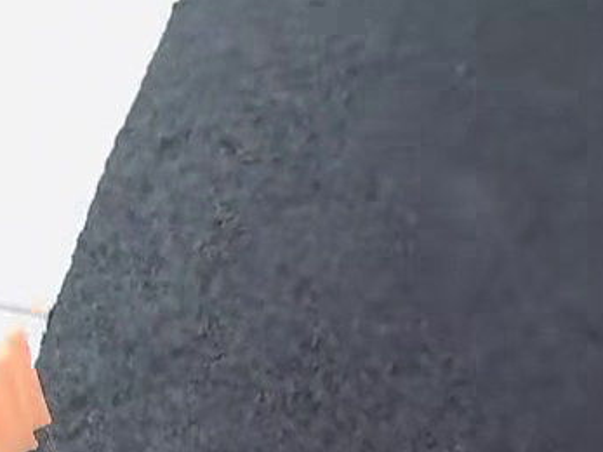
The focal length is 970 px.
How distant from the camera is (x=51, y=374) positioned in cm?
27.9

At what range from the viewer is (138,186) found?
12.28 inches

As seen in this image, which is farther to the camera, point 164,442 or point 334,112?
point 334,112

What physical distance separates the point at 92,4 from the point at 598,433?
259 mm

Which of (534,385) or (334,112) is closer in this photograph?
(534,385)

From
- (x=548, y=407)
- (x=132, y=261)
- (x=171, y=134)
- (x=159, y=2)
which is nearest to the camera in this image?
(x=548, y=407)

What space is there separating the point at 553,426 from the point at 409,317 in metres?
0.052

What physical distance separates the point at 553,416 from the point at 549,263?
47 mm

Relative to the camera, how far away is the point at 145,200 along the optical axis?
30.8cm

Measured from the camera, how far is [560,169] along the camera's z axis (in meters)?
0.282

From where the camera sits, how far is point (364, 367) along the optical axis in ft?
0.855

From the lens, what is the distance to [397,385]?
25.6cm

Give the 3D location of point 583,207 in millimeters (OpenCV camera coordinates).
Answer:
(82, -5, 273)

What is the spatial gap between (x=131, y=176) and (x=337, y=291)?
8.6cm

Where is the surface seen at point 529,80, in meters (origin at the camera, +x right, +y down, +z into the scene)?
(0.074, -0.047, 0.304)

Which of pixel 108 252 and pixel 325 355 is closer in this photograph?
pixel 325 355

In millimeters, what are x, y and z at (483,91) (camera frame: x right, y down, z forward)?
(59, -44, 305)

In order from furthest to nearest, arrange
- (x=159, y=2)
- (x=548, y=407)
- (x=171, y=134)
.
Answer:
1. (x=159, y=2)
2. (x=171, y=134)
3. (x=548, y=407)

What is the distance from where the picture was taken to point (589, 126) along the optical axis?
0.949 ft

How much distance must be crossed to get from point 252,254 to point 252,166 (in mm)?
33

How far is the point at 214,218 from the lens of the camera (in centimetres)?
29.9

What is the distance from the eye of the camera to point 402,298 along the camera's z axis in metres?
0.270

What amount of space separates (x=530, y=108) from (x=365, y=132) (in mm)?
53
